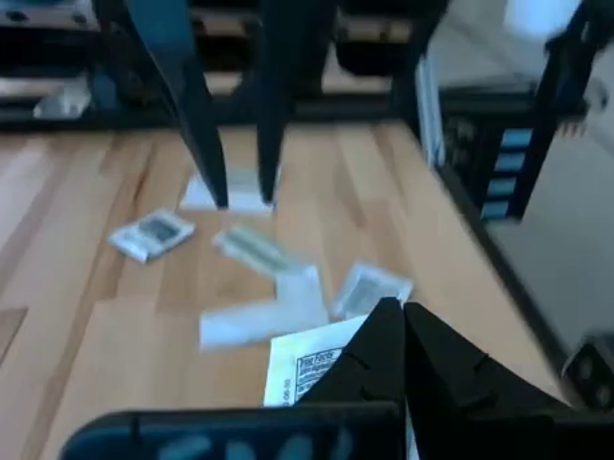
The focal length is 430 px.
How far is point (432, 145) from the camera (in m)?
0.517
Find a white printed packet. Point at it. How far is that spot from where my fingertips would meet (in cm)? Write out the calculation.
Where the fingertips would meet: pixel (407, 320), depth ≈ 11.0 cm
White printed packet: pixel (151, 236), depth ≈ 37.8 cm
Forward = object depth - fingertip depth = 37.8 - 11.0 = 26.8 cm
Right of the fingertips ≈ -19.9 cm
Down from the fingertips ≈ -2.7 cm
Distance = sqrt(forward^2 + right^2 + down^2) = sqrt(26.8^2 + (-19.9)^2 + (-2.7)^2) = 33.5 cm
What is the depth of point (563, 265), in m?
1.650
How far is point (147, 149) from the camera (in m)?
0.490
